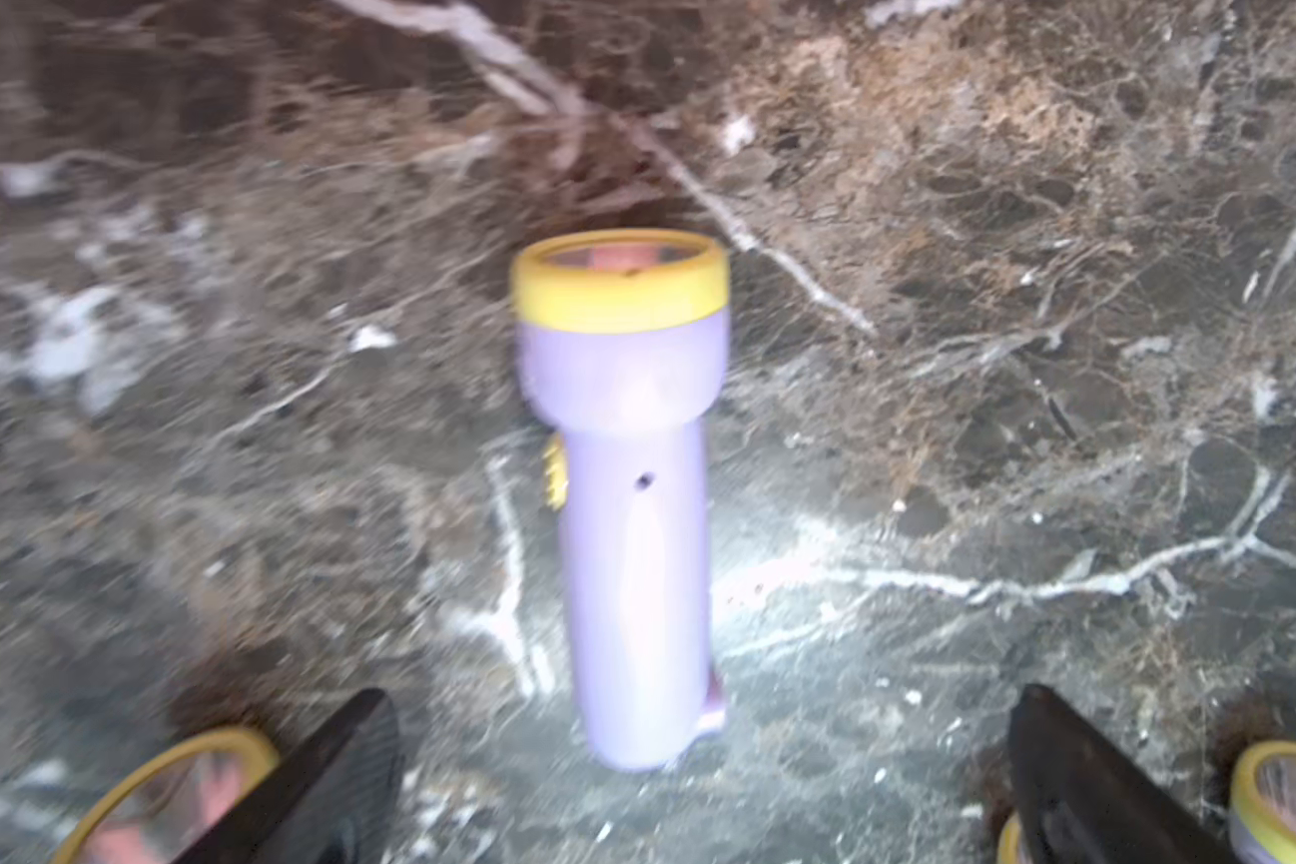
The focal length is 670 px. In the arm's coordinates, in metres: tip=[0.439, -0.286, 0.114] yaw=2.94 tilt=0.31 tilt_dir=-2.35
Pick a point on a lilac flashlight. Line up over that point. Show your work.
Lilac flashlight: at (617, 295)
Where the gripper would land: (656, 535)
Error right in the picture ≈ -0.007 m
Error up in the picture ≈ 0.051 m
Picture right, in the arm's axes = (cos(yaw), sin(yaw)) = (cos(2.94), sin(2.94)) = (-0.980, 0.200)
Picture up, in the arm's axes = (-sin(yaw), cos(yaw)) = (-0.200, -0.980)
Move = error right × picture right + error up × picture up = -0.007 × (-0.980, 0.200) + 0.051 × (-0.200, -0.980) = (-0.003, -0.051) m
Goal = tip + move = (0.439, -0.286) + (-0.003, -0.051) = (0.436, -0.337) m
Distance to move = √((-0.003)² + (-0.051)²) = 0.051 m
Already lined up (within 0.02 m)? 0.051 ≥ 0.02, so no
